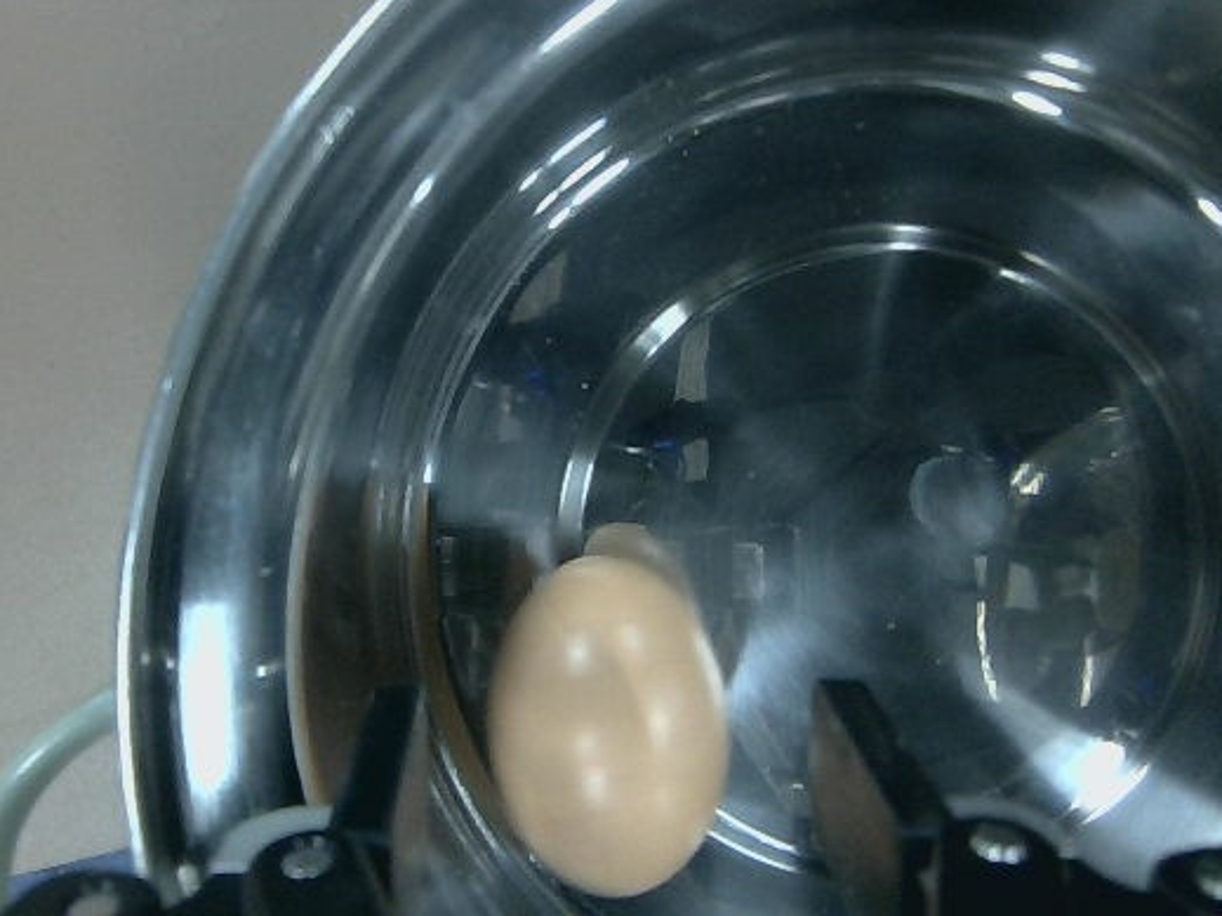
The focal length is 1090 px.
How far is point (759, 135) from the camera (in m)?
0.208
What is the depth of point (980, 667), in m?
0.220
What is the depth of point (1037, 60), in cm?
19.3
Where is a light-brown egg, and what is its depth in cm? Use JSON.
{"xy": [606, 698], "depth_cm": 18.7}
